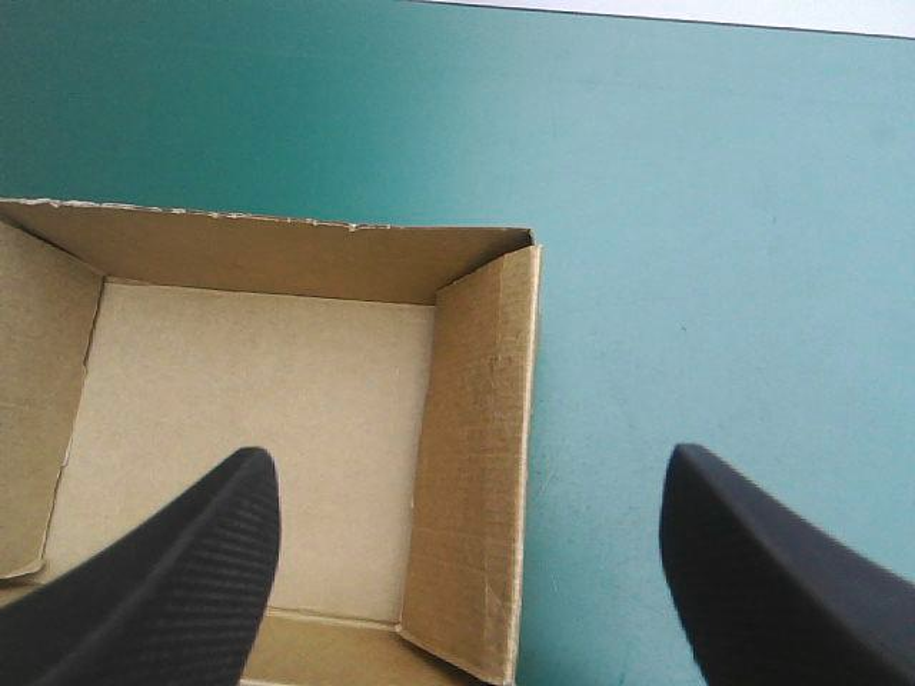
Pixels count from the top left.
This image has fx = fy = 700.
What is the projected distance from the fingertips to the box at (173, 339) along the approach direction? It's 0.264m.
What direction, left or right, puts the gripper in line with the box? The box? left.
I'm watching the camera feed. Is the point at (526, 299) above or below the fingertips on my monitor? In the picture, the point at (526, 299) is above the fingertips.
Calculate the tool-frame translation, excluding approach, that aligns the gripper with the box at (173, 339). The gripper should go 0.161m to the left and 0.083m down.
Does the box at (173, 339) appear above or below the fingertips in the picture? In the picture, the box at (173, 339) is above the fingertips.
